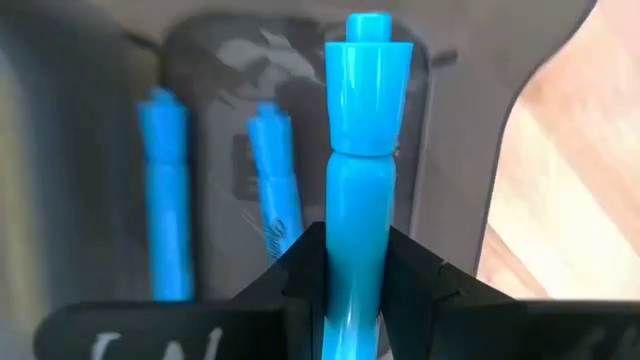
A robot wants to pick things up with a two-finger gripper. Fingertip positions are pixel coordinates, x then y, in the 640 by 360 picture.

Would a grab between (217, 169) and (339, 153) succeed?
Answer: Yes

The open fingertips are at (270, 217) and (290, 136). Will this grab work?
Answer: No

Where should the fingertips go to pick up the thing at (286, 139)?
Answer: [[237, 182], [322, 174]]

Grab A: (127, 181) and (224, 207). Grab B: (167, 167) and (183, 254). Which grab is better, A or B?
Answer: A

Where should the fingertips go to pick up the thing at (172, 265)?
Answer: [[132, 196], [217, 199]]

